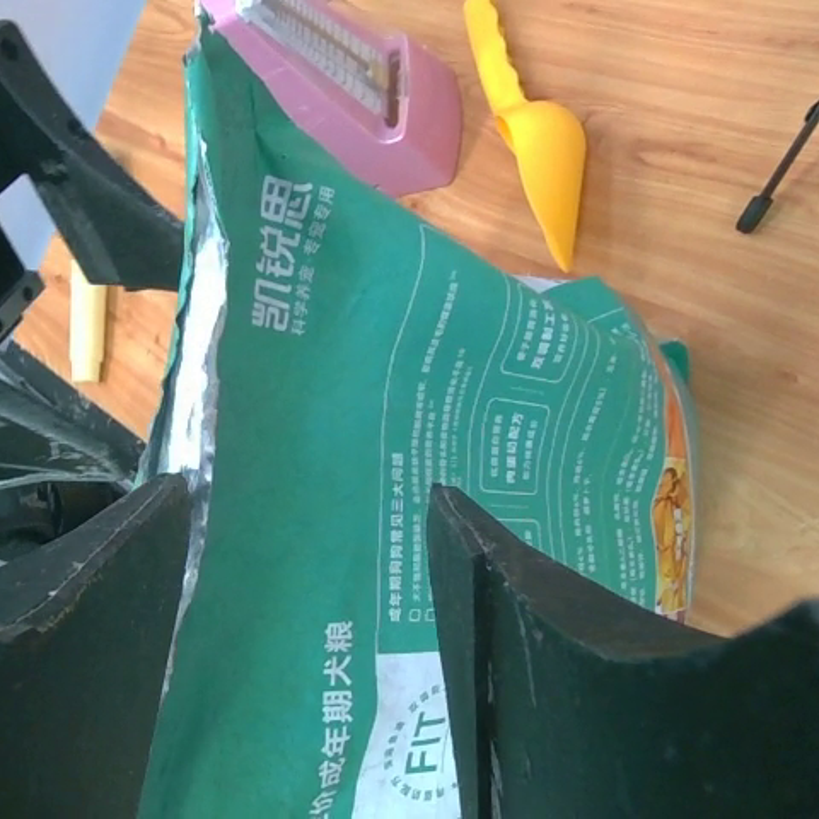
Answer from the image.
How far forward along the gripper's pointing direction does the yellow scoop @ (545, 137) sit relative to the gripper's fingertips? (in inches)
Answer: 12.8 in more.
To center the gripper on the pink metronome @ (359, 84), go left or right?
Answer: I'm going with right.
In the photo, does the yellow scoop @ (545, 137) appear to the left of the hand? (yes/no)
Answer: No
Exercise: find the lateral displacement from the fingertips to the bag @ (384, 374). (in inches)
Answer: Around 0.7 in to the right.
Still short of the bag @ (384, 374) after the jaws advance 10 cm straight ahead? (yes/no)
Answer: No
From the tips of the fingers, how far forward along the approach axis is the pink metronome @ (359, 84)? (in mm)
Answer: 382 mm along the approach axis.
